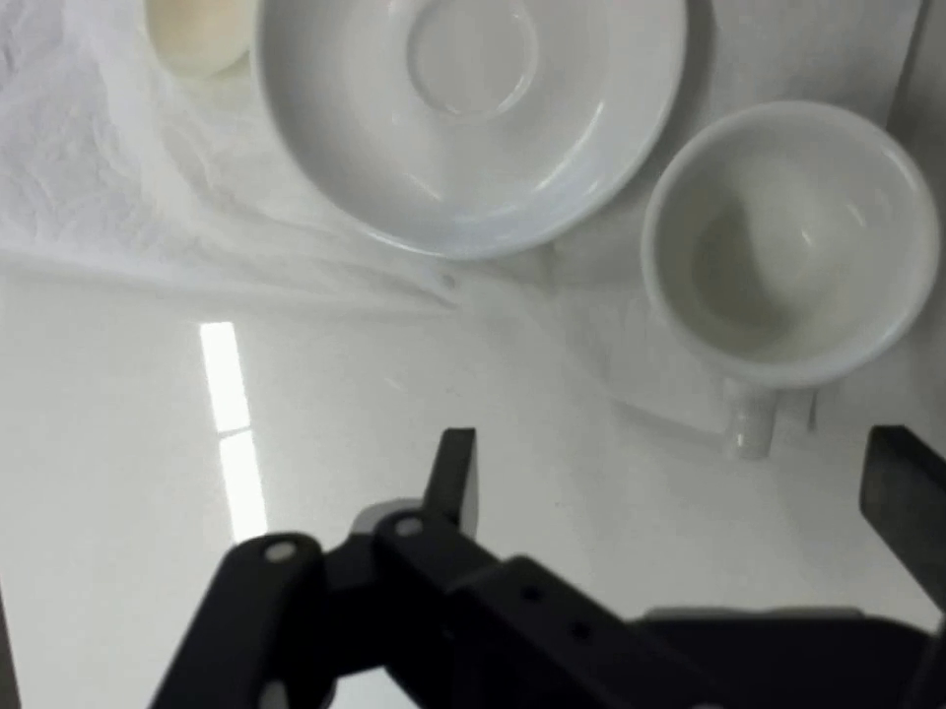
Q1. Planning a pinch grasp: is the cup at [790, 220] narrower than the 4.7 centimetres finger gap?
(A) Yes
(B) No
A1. (B)

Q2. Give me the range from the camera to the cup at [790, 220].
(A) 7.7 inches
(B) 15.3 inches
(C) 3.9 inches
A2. (A)

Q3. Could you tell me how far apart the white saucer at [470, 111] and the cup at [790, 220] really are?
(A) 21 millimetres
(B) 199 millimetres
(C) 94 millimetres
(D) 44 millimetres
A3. (C)

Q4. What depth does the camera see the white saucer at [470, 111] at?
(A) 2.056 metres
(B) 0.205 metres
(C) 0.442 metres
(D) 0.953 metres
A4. (B)

